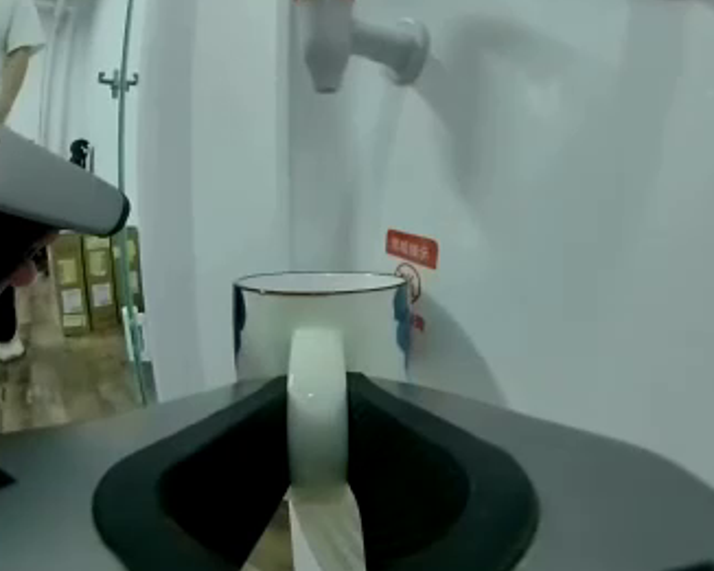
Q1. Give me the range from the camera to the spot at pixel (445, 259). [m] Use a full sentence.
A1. In this image, the depth of the spot at pixel (445, 259) is roughly 0.14 m.

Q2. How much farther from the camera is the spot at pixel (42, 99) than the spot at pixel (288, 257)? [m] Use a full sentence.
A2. The camera's distance to the spot at pixel (42, 99) is greater than its distance to the spot at pixel (288, 257) by 1.96 m.

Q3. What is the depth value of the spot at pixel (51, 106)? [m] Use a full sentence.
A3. From the lens, the spot at pixel (51, 106) is about 2.26 m away.

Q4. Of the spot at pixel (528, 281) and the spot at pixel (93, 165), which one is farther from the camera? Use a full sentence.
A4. Of the two, the spot at pixel (93, 165) and the spot at pixel (528, 281), the farther is the spot at pixel (93, 165).

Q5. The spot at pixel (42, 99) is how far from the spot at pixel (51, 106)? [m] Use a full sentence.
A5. The straight-line distance between the spot at pixel (51, 106) and the spot at pixel (42, 99) is 0.12 m.

